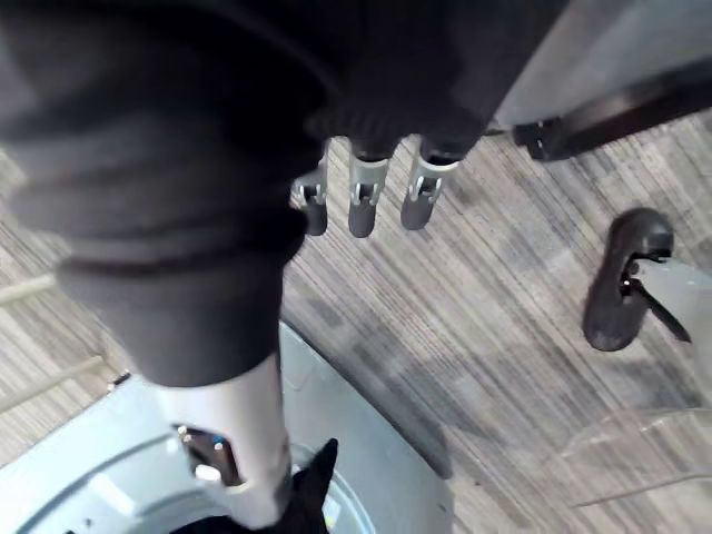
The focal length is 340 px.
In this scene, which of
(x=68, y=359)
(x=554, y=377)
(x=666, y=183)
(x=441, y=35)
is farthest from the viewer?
(x=68, y=359)

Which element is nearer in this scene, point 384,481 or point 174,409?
point 174,409

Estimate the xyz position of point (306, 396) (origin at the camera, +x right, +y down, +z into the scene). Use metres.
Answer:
(-0.064, 0.187, 0.540)

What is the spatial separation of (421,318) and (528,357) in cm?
17.5

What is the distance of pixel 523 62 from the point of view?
0.067 meters

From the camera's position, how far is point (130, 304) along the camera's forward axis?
5.0cm

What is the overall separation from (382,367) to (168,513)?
382 millimetres

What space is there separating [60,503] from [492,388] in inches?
22.62

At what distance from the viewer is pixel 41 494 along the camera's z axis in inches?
11.44

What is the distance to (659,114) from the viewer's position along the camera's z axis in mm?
96

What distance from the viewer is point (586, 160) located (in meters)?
0.401

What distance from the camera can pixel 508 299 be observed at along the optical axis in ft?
1.630

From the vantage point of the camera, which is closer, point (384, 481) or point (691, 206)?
point (691, 206)

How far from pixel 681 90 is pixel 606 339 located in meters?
0.478

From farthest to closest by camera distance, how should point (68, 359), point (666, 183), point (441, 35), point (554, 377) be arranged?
point (68, 359), point (554, 377), point (666, 183), point (441, 35)

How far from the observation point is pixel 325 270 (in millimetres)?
575

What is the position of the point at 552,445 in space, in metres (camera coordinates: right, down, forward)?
(0.356, 0.285, 0.575)

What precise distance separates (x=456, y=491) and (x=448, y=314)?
418 millimetres

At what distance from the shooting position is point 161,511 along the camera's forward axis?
1.120 ft

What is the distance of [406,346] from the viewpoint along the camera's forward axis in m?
0.586

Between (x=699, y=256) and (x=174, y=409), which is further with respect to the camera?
(x=699, y=256)

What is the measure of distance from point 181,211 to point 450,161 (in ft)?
0.273

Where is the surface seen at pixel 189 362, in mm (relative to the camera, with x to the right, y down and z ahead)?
(-27, 14, 58)
